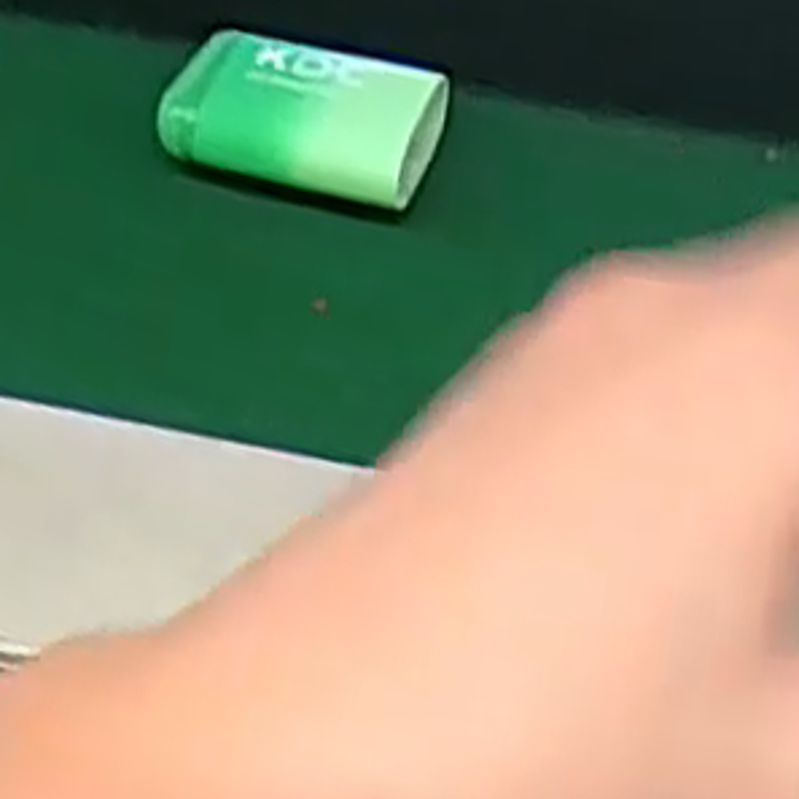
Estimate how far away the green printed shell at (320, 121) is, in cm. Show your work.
Edges: (167, 86), (437, 148)
Real span ≈ 5.4 cm
Span in pixels = √((437 − 167)² + (148 − 86)²) = 277 px
Focal length ≈ 1810 px
Distance from the camera = focal length × real span / span in pixels = 1810 × 5.4 / 277 = 35.3 cm
